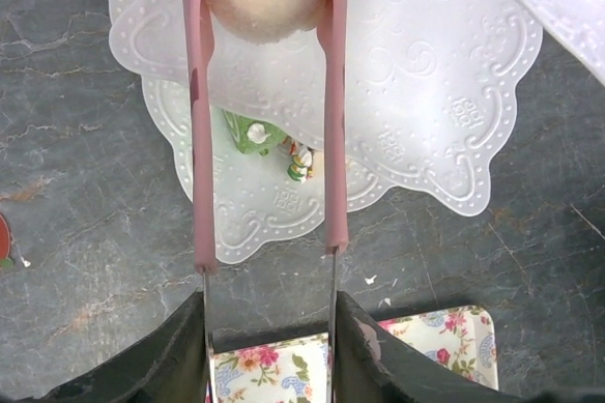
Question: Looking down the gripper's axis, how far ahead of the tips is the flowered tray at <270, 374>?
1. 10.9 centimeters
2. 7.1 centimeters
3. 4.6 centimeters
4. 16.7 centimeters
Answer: 2

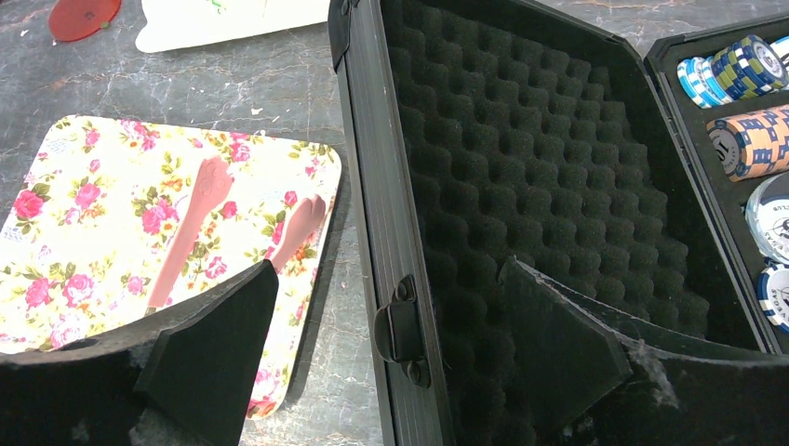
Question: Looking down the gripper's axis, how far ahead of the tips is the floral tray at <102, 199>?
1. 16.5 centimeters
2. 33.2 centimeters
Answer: 1

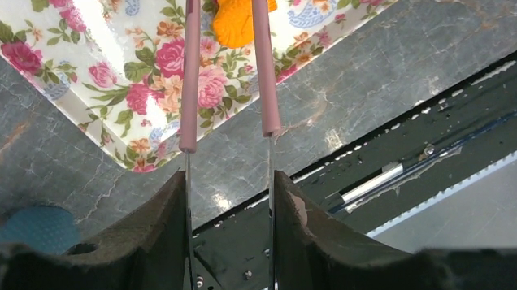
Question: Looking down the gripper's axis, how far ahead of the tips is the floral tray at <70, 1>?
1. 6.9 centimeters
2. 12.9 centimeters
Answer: 2

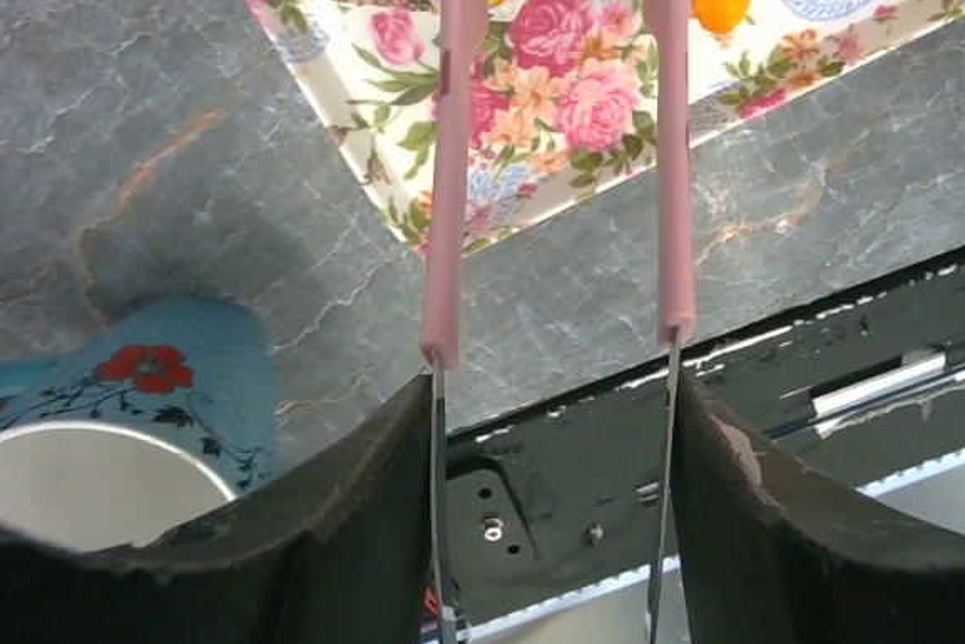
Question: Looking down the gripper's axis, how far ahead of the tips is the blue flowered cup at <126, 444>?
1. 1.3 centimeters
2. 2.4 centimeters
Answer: 1

